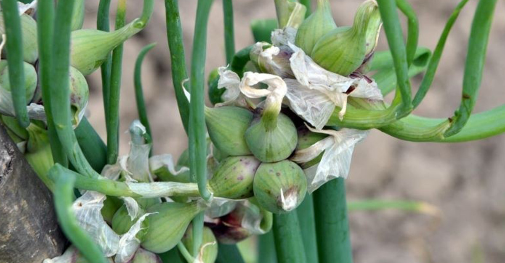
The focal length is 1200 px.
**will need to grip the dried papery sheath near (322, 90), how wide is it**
2.2 centimetres.

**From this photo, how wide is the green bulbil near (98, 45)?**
1.3 centimetres.

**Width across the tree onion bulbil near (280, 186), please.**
2.0 centimetres.

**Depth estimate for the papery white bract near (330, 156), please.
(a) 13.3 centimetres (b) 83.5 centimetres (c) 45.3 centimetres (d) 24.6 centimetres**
(c) 45.3 centimetres

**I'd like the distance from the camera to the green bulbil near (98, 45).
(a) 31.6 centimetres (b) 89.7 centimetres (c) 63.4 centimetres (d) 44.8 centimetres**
(d) 44.8 centimetres

